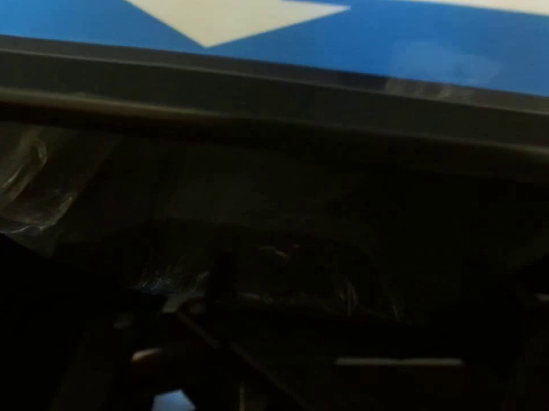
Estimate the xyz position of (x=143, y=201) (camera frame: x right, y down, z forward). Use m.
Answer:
(-0.148, -0.004, 0.473)

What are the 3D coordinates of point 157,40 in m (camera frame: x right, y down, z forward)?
(-0.043, -0.061, 0.153)

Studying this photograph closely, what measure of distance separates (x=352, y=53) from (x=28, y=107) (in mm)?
119

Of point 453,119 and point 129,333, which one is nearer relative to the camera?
point 129,333

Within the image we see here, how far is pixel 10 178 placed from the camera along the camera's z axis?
0.29m

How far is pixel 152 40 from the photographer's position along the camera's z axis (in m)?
0.15

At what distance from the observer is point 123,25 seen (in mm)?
156

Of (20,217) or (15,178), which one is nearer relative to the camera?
(15,178)

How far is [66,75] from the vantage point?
148 mm

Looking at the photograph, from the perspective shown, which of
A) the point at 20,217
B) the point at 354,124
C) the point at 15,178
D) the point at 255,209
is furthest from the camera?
the point at 255,209

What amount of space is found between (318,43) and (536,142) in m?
0.08

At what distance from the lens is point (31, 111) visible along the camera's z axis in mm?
154

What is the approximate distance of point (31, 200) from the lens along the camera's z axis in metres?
0.32

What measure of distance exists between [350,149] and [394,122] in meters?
0.02

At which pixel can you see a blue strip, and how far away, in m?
(389, 46), 0.153 m

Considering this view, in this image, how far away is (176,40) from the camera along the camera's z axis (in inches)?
6.04

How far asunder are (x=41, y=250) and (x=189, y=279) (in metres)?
0.20

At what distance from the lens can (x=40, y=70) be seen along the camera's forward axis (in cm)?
14.9
